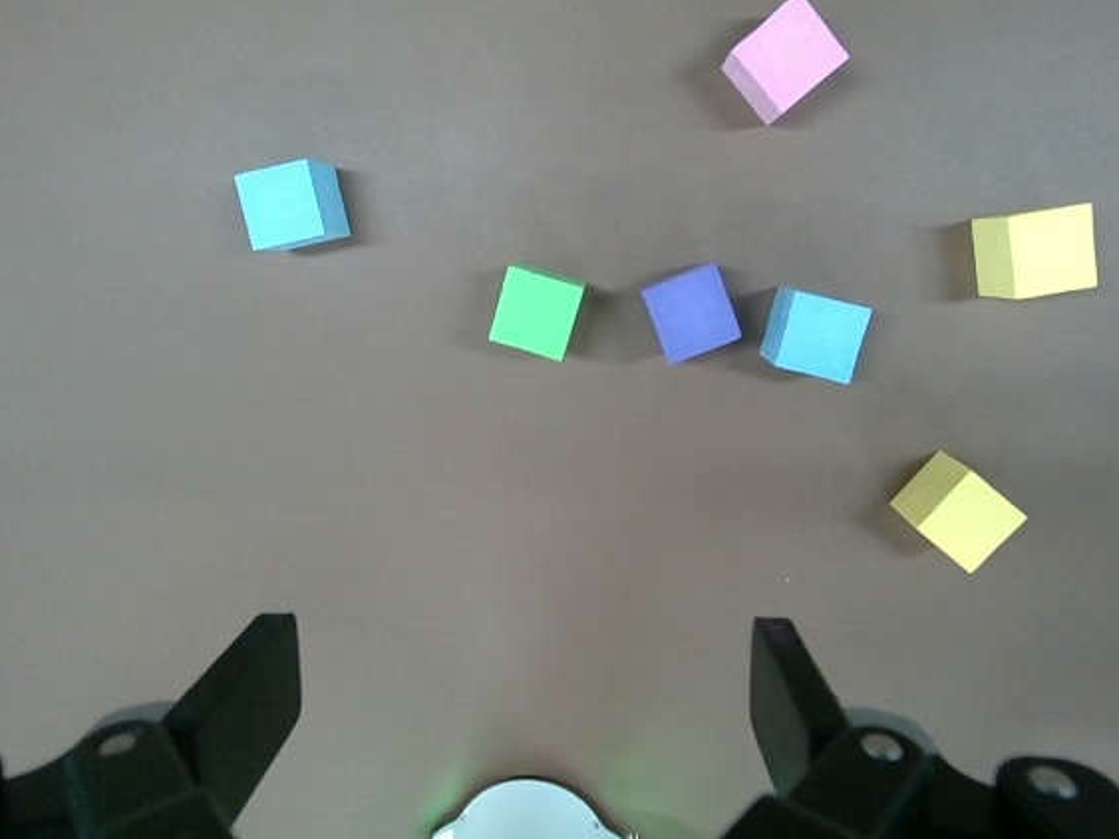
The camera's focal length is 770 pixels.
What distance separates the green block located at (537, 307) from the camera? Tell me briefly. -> The green block located at (537, 307) sits about 59 cm away.
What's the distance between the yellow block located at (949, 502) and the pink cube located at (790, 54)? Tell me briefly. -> Close to 36 cm.
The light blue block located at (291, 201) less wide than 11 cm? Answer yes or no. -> Yes
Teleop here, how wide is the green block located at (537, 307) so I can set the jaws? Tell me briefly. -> Close to 6 cm.
